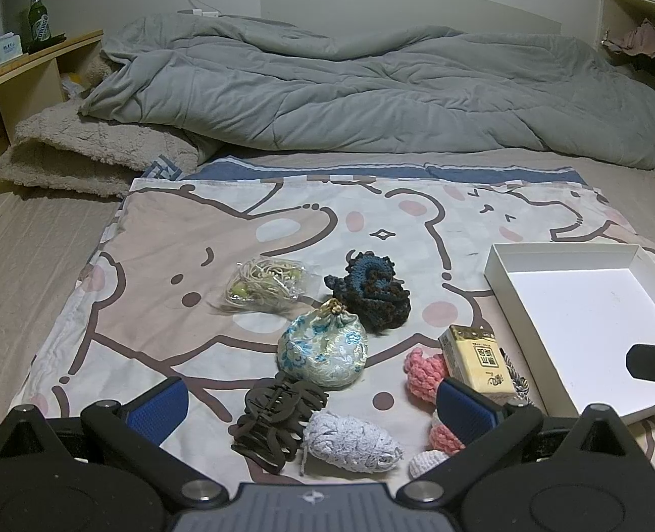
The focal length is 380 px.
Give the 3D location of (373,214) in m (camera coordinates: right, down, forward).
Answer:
(0.072, -0.080, 0.580)

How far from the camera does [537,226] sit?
0.58 meters

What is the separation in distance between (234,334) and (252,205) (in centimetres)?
26.2

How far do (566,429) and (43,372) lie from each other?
0.45m

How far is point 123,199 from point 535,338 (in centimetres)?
71.5

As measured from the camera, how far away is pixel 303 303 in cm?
44.5

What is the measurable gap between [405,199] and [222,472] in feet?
1.62

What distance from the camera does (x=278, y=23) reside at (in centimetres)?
102.2

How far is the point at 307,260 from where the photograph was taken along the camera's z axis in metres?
0.51

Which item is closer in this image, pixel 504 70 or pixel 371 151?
pixel 371 151

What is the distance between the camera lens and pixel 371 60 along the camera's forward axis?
0.97 metres

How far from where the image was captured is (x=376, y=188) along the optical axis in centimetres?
63.5

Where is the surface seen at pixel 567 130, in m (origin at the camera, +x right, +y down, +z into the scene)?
(0.663, -0.384, 0.842)

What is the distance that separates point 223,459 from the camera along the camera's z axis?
0.29 metres

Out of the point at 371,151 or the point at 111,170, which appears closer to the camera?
the point at 111,170

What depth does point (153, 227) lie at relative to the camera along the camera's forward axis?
53.6 centimetres

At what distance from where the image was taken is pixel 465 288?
1.536 feet

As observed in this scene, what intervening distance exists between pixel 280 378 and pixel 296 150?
0.59 m

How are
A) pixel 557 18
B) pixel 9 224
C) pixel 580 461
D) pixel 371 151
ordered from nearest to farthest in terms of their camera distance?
pixel 580 461
pixel 9 224
pixel 371 151
pixel 557 18

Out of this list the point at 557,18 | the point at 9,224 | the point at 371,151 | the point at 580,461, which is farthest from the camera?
the point at 557,18

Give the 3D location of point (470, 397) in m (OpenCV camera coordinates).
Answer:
(0.048, 0.043, 0.113)

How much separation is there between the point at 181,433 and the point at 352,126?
0.69 meters

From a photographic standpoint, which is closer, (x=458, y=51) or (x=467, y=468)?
(x=467, y=468)
